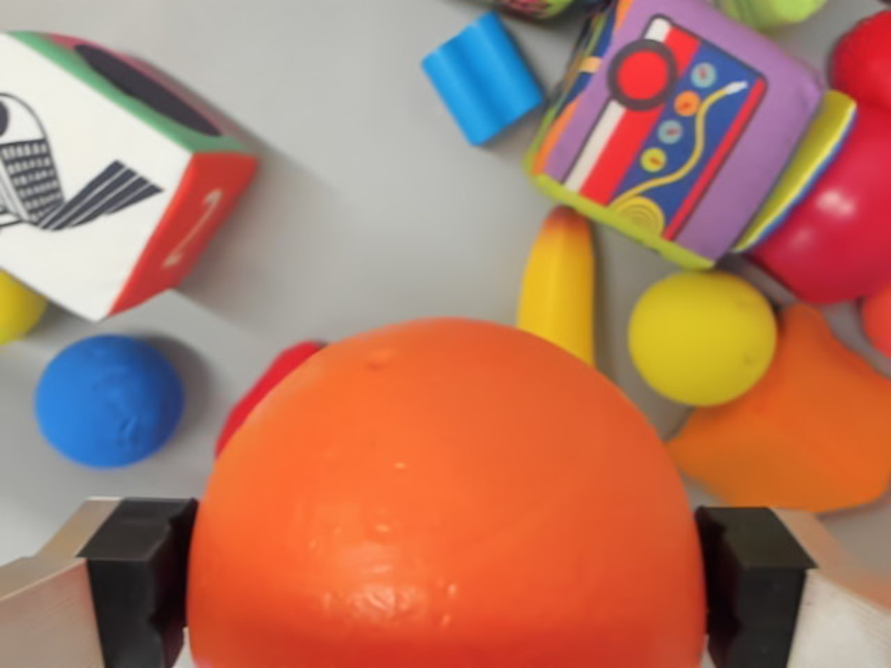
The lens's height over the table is 13.4in.
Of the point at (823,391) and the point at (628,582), the point at (628,582) is higher.
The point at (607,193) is 3.1in above the table.
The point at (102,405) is 2.2in above the table.
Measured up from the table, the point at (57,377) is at 2.0in.
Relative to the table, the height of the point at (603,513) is 10.5in.
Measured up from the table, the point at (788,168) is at 2.7in.
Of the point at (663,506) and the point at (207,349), the point at (207,349) is lower.
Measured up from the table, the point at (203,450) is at 0.0in.
